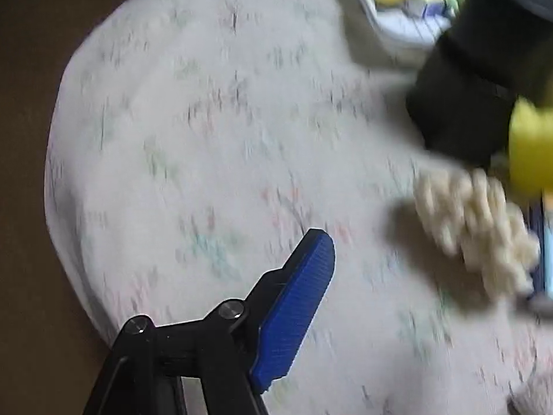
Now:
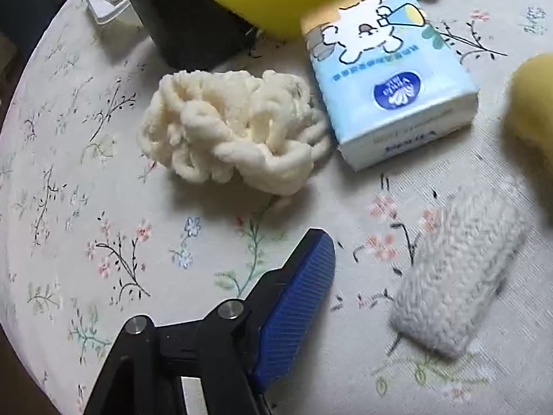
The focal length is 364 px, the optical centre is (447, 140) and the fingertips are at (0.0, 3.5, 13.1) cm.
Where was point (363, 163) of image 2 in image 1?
[537, 307]
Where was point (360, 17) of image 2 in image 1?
out of view
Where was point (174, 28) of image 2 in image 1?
[453, 112]
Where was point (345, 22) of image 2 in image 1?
out of view
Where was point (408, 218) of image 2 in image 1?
[540, 353]
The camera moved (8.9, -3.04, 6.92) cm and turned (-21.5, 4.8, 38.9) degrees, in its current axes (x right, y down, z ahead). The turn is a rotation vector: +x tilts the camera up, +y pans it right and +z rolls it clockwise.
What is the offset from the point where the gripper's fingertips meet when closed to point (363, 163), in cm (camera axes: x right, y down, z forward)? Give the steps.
Same point in image 1: (537, 307)
Lens distortion: too large to triangulate
Estimated depth ≈ 13.1 cm
Right of the camera = (x - centre x) * depth / focal length = (363 - 447) * 13.1 / 364 = -3.0 cm
Down from the camera = (y - centre y) * depth / focal length = (163 - 140) * 13.1 / 364 = 0.8 cm
From the fingertips = (right, down, depth) - fingertips = (-3.0, 0.8, 13.1) - (0.0, 3.5, 13.1) = (-3.0, -2.7, 0.0) cm
Would closing now pinch that exact spot? no
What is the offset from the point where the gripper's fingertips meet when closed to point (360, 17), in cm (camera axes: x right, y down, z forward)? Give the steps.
Same point in image 1: out of view, so can't triangulate
Estimated depth ≈ 14.2 cm
Right of the camera ≈ -3.6 cm
Down from the camera ≈ -5.1 cm
From the fingertips = (right, down, depth) - fingertips = (-3.6, -5.1, 14.2) - (0.0, 3.5, 13.1) = (-3.6, -8.6, 1.1) cm
Would closing now pinch that exact spot? no
